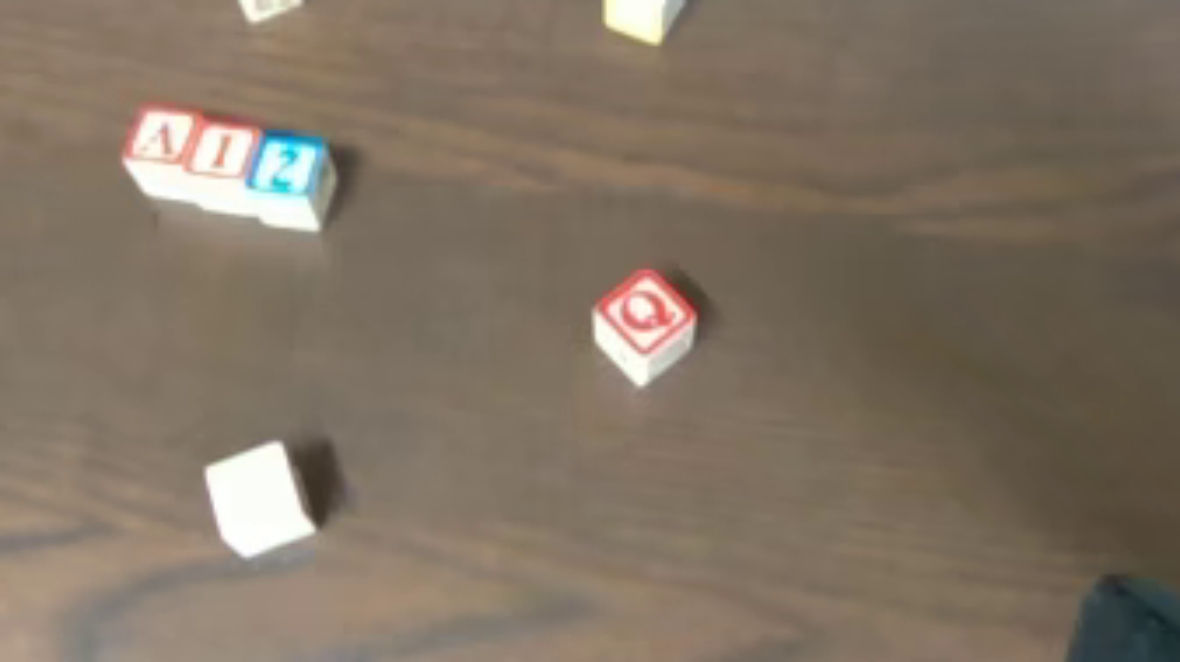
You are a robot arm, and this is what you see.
- How wide do my fingers need to spread to hold the block at 646,320? Use m. Tell me briefly.
- Best guess: 0.038 meters.
- For this image, determine the depth of the block at 646,320. Use m. Tell me briefly.
- Maybe 0.453 meters.
